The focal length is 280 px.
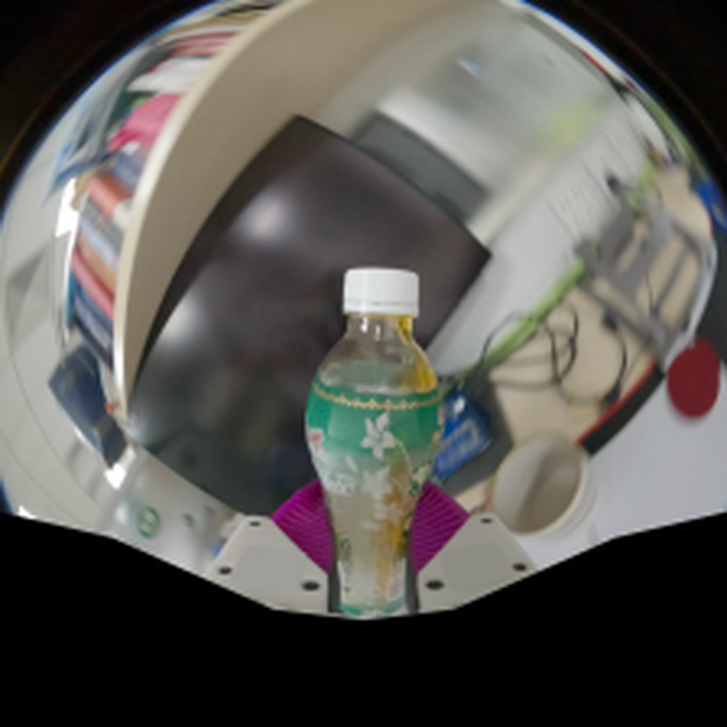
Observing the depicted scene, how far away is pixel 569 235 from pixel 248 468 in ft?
2.014

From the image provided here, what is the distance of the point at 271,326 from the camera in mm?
326

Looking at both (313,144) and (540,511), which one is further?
(313,144)

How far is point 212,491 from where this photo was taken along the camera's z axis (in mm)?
393

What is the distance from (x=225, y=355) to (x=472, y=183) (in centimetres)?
42.0

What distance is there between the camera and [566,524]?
14.2 centimetres

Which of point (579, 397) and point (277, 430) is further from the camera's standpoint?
point (277, 430)

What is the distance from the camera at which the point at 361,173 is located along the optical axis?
27.6 cm

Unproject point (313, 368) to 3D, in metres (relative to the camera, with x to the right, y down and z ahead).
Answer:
(-0.063, 0.007, 0.348)

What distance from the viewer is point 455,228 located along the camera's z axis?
307 millimetres

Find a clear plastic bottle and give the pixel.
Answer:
(374, 439)

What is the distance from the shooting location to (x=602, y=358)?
0.824ft

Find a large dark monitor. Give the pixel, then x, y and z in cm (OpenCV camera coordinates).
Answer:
(277, 277), at (-10.1, -9.9, 30.9)

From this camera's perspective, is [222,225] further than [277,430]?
No

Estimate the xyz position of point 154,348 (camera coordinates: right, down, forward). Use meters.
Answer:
(-0.294, -0.019, 0.316)

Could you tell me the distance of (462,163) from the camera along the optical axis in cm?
31.9

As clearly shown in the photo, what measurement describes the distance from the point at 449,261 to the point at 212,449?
1.382 ft

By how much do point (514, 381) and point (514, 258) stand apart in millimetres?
185

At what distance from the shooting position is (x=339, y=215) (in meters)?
0.292
